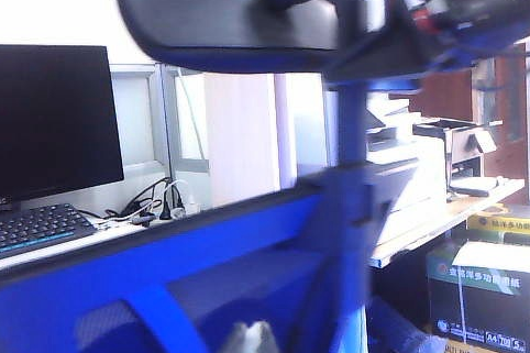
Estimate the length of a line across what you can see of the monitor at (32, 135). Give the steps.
Real size ≈ 33.5 cm
Edges: (32, 45), (32, 197)
Size in pixels = 197 − 45 = 152 px
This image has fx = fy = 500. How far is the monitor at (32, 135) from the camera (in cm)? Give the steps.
Depth = focal length × real size / size in pixels = 500 × 33.5 / 152 = 110.2 cm
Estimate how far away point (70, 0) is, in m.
1.304
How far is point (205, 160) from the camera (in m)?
1.409
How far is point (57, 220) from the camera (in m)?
1.095
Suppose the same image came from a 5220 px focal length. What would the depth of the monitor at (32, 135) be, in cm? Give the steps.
Depth = focal length × real size / size in pixels = 5220 × 33.5 / 152 = 1150.5 cm
